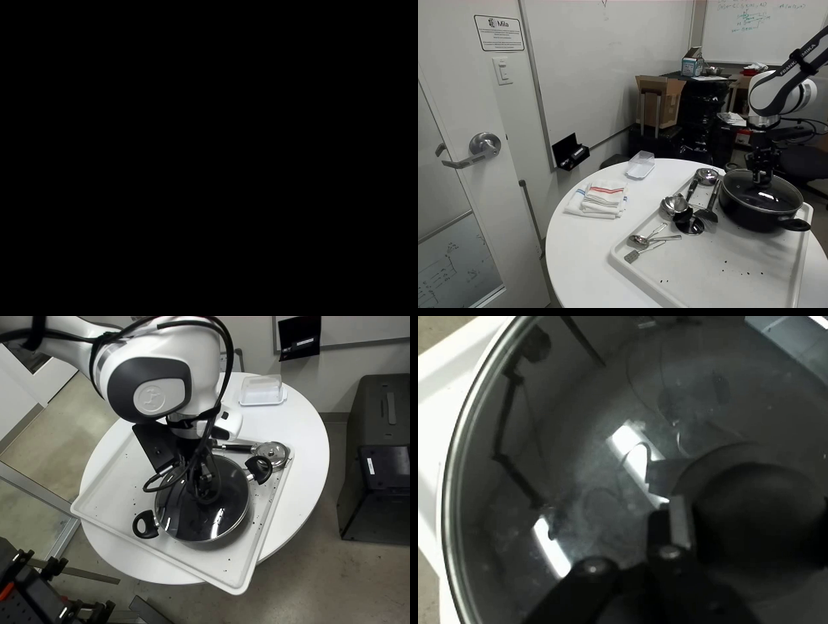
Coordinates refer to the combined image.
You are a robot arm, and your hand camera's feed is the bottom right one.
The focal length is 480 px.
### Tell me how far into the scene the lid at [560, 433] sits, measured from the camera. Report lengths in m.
About 0.218 m.

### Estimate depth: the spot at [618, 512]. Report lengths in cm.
Depth: 20.7 cm.

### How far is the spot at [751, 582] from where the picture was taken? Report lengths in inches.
Looks like 5.9 in.

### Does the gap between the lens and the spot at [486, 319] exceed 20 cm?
Yes.

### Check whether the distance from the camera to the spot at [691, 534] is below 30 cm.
Yes.

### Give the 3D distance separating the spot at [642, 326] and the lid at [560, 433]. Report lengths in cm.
Straight line: 6.0 cm.

